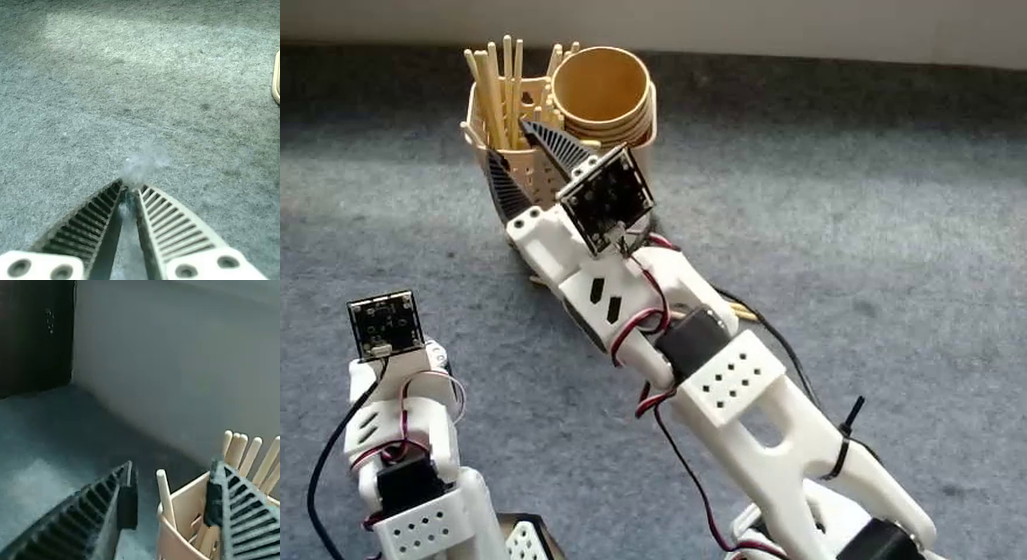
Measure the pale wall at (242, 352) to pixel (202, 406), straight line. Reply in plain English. It's about 0.101 m.
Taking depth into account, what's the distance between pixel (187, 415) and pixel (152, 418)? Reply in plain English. Close to 0.073 m.
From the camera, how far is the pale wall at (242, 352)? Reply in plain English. That's 0.471 m.
